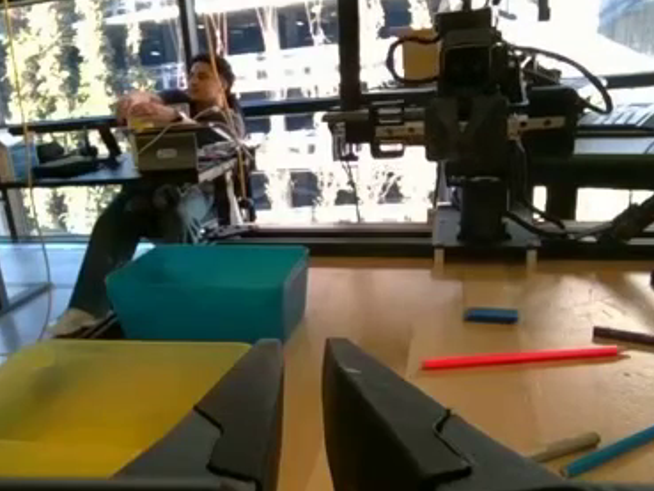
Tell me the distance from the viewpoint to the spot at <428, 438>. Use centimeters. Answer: 6.7 cm
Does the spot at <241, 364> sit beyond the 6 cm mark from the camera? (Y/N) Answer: Y
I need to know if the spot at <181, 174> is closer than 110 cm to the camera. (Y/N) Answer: N
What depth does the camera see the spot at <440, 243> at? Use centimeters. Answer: 76.0 cm
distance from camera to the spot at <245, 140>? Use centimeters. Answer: 260.2 cm
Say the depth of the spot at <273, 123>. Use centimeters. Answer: 351.0 cm
